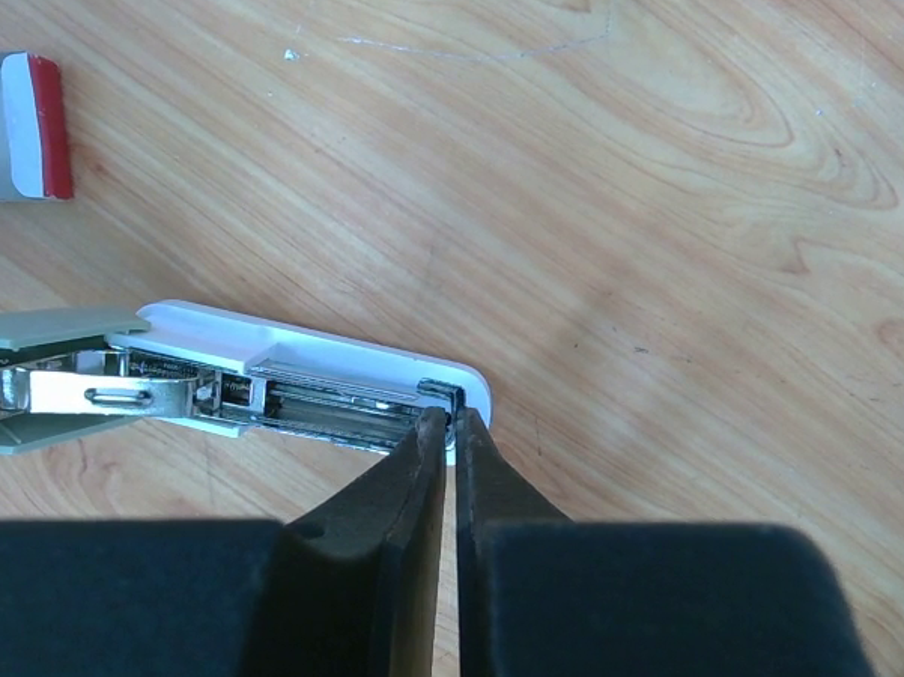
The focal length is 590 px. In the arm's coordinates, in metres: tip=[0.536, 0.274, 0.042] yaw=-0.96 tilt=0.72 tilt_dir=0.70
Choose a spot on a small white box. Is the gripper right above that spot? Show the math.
Small white box: pixel (33, 125)
Spot straight below the gripper: (458, 404)
Offset right in the picture ≈ -0.117 m
Offset up in the picture ≈ 0.077 m
Picture right, in the arm's axes = (cos(yaw), sin(yaw)) = (cos(-0.96), sin(-0.96)) = (0.574, -0.819)
Picture up, in the arm's axes = (-sin(yaw), cos(yaw)) = (0.819, 0.574)
Move = offset right · picture right + offset up · picture up = -0.117 · (0.574, -0.819) + 0.077 · (0.819, 0.574) = (-0.004, 0.140) m
Target = tip + move = (0.536, 0.274) + (-0.004, 0.140) = (0.532, 0.414) m
Length of the move = √((-0.004)² + 0.140²) = 0.140 m
Lined up (within 0.02 m)? 0.140 ≥ 0.02, so no
